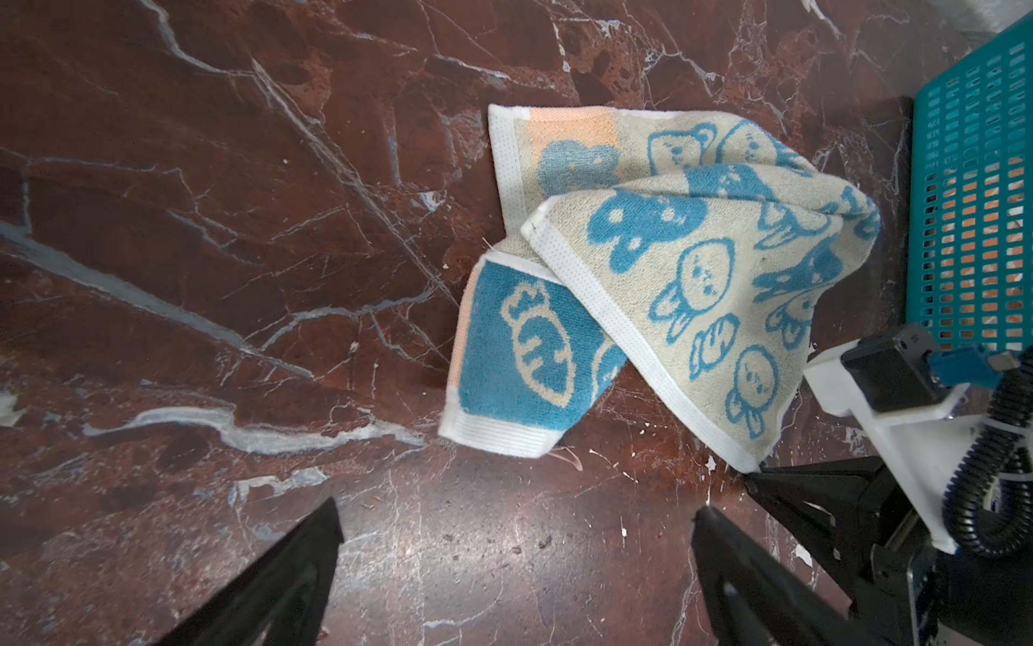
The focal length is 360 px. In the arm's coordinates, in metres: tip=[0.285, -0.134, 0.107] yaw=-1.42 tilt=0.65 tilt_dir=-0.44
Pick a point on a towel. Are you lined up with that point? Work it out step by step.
Towel: pixel (676, 250)
Going straight down, the gripper lands at: (434, 440)
Gap right in the picture: about 0.124 m
Gap up in the picture: about 0.095 m
Picture right, in the arm's axes = (cos(yaw), sin(yaw)) = (cos(-1.42), sin(-1.42)) = (0.150, -0.989)
Picture up, in the arm's axes = (-sin(yaw), cos(yaw)) = (0.989, 0.150)
Move = gap right * picture right + gap up * picture up = 0.124 * (0.150, -0.989) + 0.095 * (0.989, 0.150) = (0.113, -0.108) m
Target = tip + move = (0.285, -0.134) + (0.113, -0.108) = (0.398, -0.242) m
Distance to move = sqrt(0.113^2 + (-0.108)^2) = 0.156 m
Lined up (within 0.02 m)? 0.156 >= 0.02, so no
